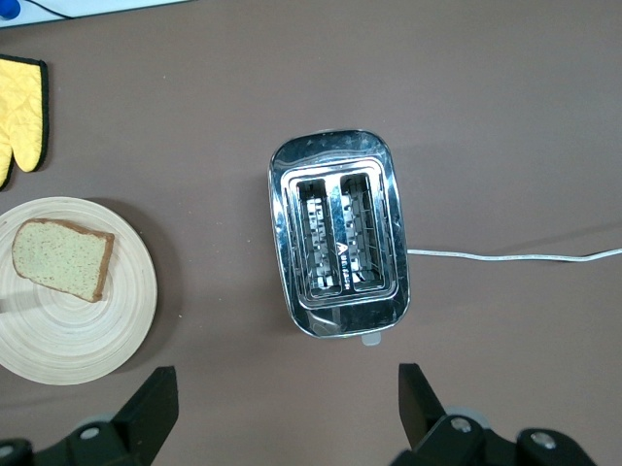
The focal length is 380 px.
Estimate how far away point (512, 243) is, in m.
0.629
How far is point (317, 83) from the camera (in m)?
0.624
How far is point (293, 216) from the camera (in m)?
0.449
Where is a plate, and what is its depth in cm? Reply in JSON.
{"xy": [61, 339], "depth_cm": 62.1}
